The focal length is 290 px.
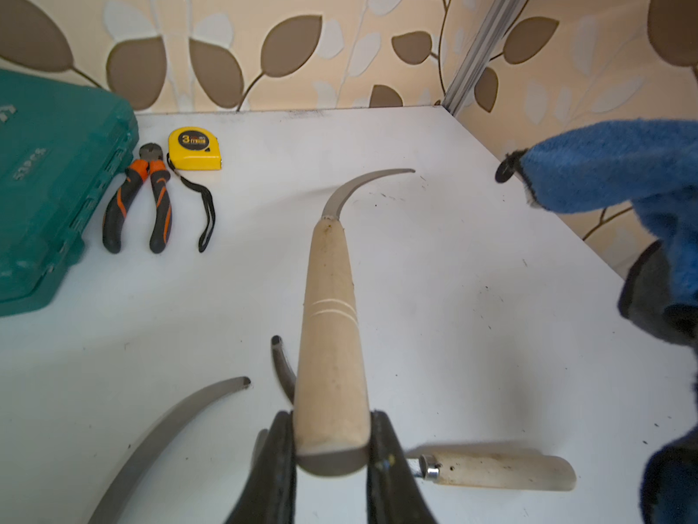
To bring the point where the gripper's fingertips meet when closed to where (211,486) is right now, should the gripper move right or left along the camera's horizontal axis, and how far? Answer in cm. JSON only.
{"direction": "left", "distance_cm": 9.0}

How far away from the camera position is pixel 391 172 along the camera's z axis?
475 mm

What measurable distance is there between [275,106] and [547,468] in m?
0.571

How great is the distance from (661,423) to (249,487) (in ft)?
1.584

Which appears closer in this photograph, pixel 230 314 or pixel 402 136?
pixel 230 314

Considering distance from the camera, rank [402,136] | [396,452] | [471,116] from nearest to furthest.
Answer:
1. [396,452]
2. [402,136]
3. [471,116]

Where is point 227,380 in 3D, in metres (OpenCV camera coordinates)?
(-0.101, 0.092, 0.237)

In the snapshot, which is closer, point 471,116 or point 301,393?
point 301,393

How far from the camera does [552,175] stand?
18.9 centimetres

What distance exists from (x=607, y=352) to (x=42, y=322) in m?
0.598

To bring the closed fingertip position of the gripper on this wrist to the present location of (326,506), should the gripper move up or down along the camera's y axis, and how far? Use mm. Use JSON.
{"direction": "down", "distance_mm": 117}

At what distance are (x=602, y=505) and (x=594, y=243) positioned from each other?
0.448 m

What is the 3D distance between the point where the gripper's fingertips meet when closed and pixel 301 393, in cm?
1.5

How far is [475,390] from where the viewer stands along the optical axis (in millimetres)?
302

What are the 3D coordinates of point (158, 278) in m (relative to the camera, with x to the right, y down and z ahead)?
(-0.181, 0.015, 0.266)

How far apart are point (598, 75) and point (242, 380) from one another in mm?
693

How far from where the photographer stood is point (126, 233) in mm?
280

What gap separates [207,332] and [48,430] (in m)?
0.114

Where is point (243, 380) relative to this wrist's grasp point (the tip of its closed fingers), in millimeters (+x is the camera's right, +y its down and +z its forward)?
(-83, 43, 145)

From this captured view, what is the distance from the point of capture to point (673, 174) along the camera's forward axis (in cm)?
15.9

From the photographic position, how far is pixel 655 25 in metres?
0.456

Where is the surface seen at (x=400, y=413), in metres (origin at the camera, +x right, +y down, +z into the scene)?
(0.046, 0.127, 0.267)

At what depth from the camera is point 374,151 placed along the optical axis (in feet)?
1.632

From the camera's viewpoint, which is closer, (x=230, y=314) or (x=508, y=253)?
(x=230, y=314)

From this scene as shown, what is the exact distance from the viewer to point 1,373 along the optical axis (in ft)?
0.639

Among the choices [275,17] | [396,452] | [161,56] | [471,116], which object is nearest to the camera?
[396,452]

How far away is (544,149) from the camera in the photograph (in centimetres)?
19.8
